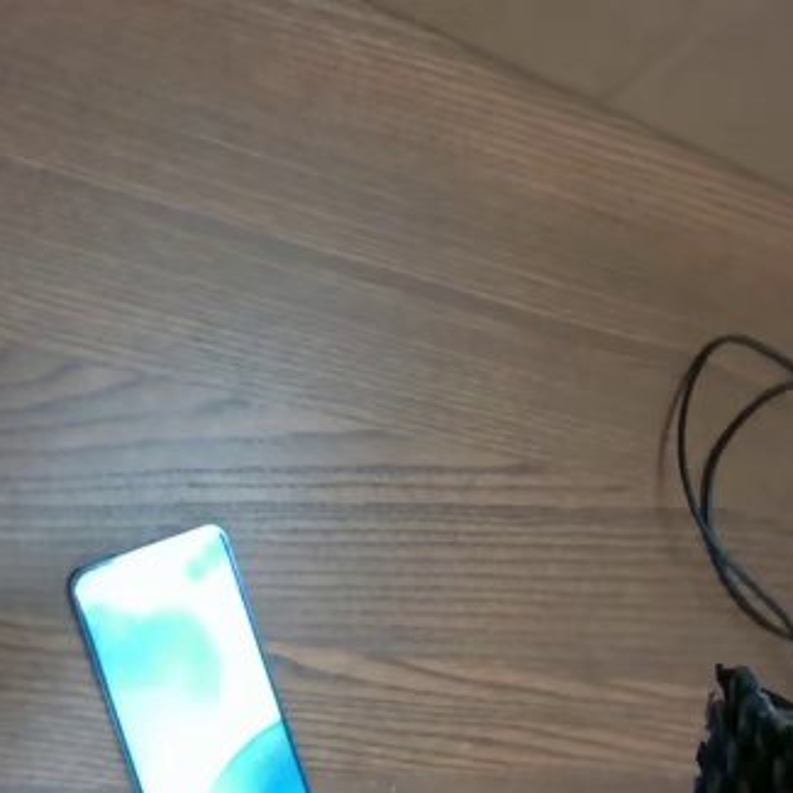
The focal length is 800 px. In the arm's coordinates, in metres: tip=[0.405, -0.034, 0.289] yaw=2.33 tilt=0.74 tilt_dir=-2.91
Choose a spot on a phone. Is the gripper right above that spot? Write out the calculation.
Phone: at (159, 601)
Where the gripper would land: (65, 607)
Error right in the picture ≈ 0.041 m
Error up in the picture ≈ 0.004 m
Picture right, in the arm's axes = (cos(yaw), sin(yaw)) = (cos(2.33), sin(2.33)) = (-0.688, 0.725)
Picture up, in the arm's axes = (-sin(yaw), cos(yaw)) = (-0.725, -0.688)
Move = error right × picture right + error up × picture up = 0.041 × (-0.688, 0.725) + 0.004 × (-0.725, -0.688) = (-0.031, 0.027) m
New position = tip + move = (0.405, -0.034) + (-0.031, 0.027) = (0.374, -0.007) m
Length of the move = √((-0.031)² + 0.027²) = 0.041 m
Lined up (within 0.02 m)? 0.041 ≥ 0.02, so no
